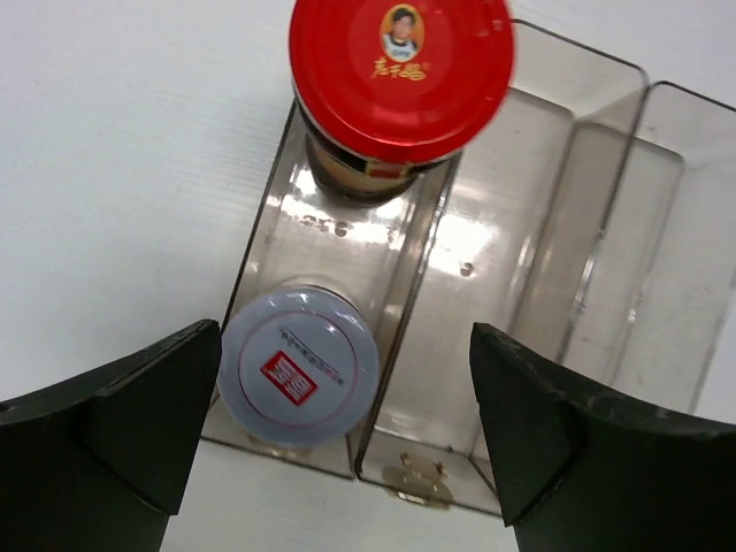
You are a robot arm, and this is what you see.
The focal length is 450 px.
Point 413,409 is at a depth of 0.276 m.
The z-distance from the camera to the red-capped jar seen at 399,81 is 0.126 m.
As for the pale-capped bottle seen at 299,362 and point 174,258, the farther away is point 174,258.
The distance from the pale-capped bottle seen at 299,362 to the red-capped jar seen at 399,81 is 0.103 m.
